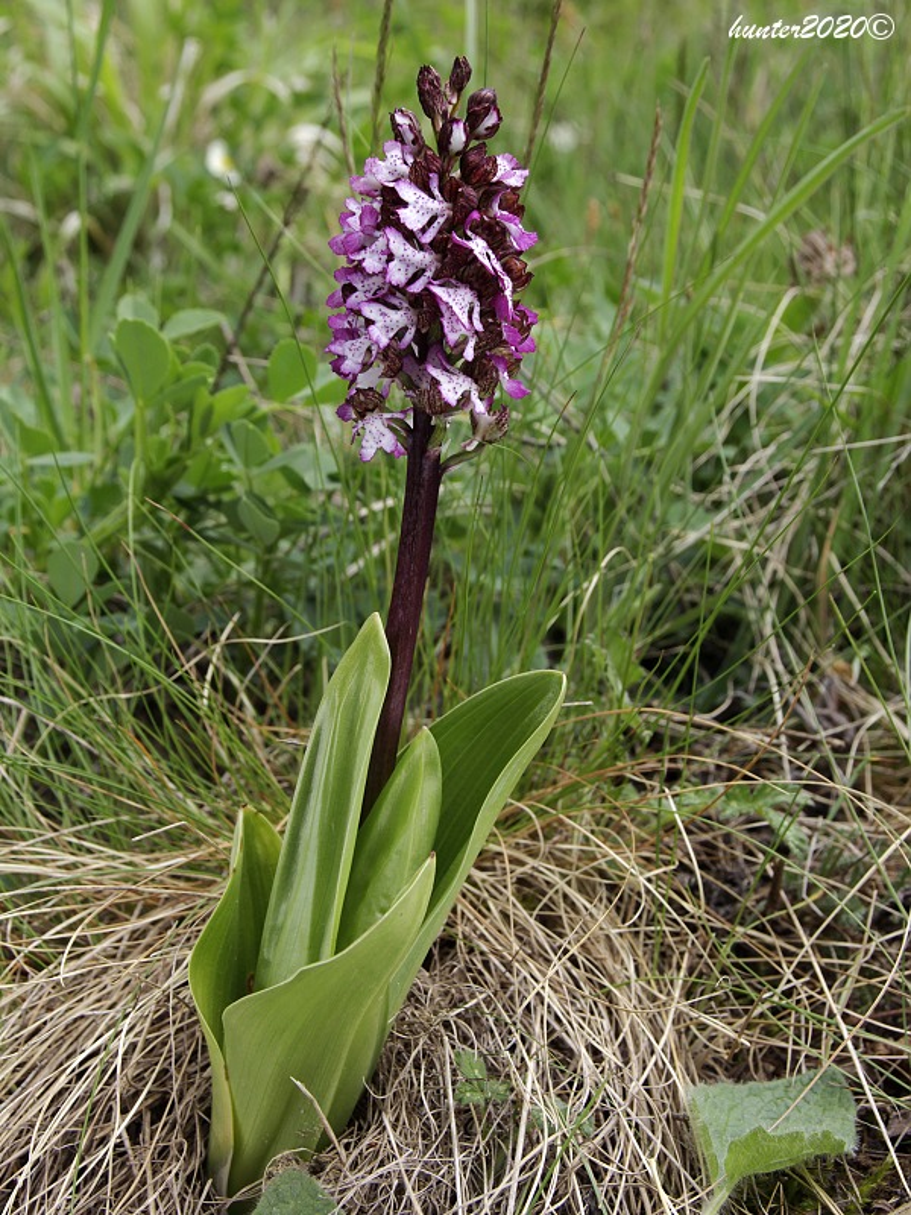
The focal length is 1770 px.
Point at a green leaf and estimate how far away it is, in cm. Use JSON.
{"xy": [233, 965], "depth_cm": 48.4}
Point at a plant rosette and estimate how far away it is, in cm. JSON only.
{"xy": [345, 907], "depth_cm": 48.3}
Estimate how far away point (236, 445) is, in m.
0.64
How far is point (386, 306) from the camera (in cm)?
44.3
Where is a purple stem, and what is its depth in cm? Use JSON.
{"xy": [407, 597], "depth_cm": 47.6}
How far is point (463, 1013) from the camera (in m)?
0.54
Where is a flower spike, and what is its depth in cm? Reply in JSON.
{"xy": [433, 272], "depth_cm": 43.7}
